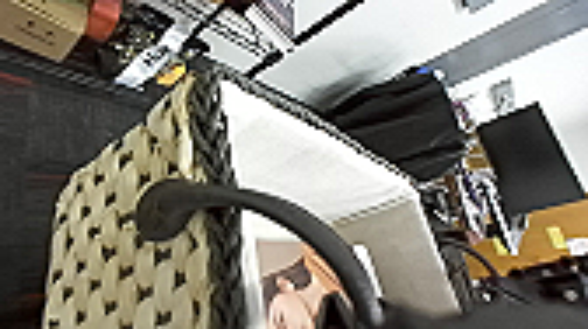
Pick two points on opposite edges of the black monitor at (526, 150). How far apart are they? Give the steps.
Actual size ~ 55.3 cm
Opposite edges: (513, 112), (545, 205)
Size in pixels = sqrt((545 - 513)**2 + (205 - 112)**2) = 98 px
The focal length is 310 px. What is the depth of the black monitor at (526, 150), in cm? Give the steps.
Distance from the camera = focal length * actual size / size in pixels = 310 * 55.3 / 98 = 174.9 cm
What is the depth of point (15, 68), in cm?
88.6
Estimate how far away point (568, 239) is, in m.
3.799
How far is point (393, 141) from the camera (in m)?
1.480
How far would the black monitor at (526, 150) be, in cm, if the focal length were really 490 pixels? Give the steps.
Distance from the camera = focal length * actual size / size in pixels = 490 * 55.3 / 98 = 276.5 cm
